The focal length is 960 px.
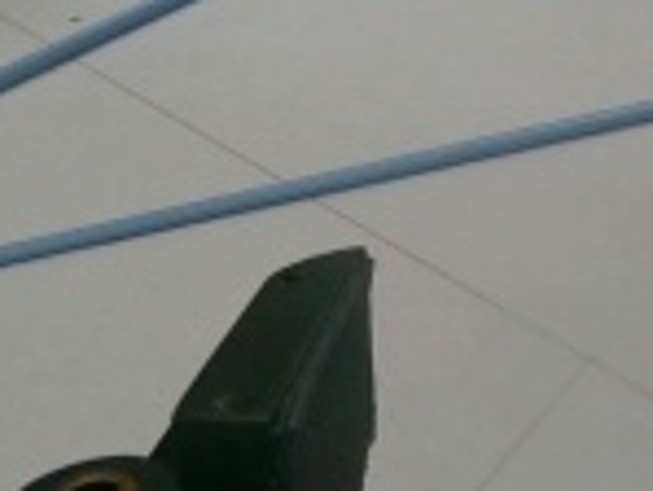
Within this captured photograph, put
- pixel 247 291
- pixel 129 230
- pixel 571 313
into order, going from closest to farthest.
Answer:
pixel 571 313, pixel 247 291, pixel 129 230

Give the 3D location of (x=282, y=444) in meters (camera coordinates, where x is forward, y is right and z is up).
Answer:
(0.072, -0.003, -0.015)

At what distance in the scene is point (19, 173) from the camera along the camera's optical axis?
26.7cm

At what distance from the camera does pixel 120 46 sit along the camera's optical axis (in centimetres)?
29.3

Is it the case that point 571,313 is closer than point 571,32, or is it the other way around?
point 571,313

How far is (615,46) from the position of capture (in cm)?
24.1

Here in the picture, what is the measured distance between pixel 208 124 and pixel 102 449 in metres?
0.094

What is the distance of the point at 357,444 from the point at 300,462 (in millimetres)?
20

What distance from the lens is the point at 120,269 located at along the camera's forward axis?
234mm

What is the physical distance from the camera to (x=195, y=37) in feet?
0.943

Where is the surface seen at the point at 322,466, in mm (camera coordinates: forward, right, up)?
(80, 0, -18)

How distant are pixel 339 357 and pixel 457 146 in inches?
5.80

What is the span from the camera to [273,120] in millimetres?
255

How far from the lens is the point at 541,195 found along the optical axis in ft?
0.703

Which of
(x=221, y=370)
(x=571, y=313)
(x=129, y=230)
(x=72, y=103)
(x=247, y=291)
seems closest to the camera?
(x=221, y=370)

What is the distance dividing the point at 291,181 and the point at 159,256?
0.114 feet

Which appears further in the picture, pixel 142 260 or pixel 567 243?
pixel 142 260

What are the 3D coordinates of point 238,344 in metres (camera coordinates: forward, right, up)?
(0.085, -0.007, -0.009)

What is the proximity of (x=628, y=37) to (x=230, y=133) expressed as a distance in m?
0.107

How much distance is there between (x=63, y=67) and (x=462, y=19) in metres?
0.115

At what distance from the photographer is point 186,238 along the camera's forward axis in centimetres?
23.5

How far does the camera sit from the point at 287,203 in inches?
9.24

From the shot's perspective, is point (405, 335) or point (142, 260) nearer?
point (405, 335)
